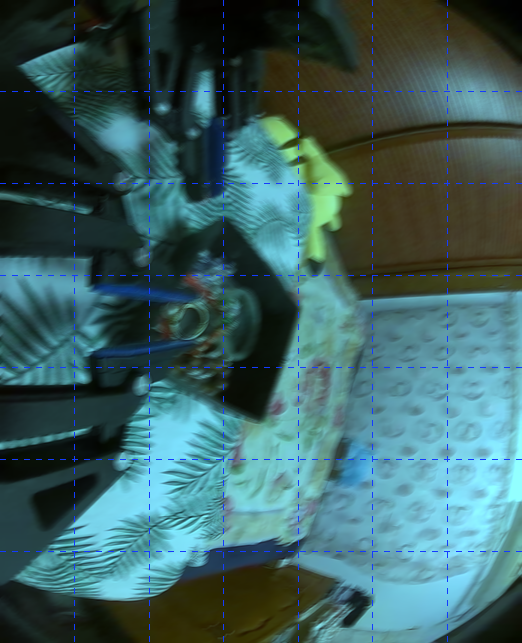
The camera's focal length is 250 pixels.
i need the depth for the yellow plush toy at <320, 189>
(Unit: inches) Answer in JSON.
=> {"estimate_in": 24.4}
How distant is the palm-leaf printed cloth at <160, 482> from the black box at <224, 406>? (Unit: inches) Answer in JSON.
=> {"estimate_in": 4.1}
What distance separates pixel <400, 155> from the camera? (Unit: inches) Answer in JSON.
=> {"estimate_in": 25.4}
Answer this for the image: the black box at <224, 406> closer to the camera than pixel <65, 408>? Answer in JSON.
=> {"estimate": false}
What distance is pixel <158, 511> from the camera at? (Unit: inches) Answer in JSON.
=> {"estimate_in": 6.7}
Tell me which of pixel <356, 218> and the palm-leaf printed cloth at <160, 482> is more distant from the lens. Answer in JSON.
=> {"estimate": "pixel <356, 218>"}
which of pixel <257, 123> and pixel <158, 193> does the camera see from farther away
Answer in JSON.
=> {"estimate": "pixel <257, 123>"}
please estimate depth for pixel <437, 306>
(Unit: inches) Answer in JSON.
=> {"estimate_in": 68.6}
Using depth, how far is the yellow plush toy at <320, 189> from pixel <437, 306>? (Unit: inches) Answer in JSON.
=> {"estimate_in": 73.3}
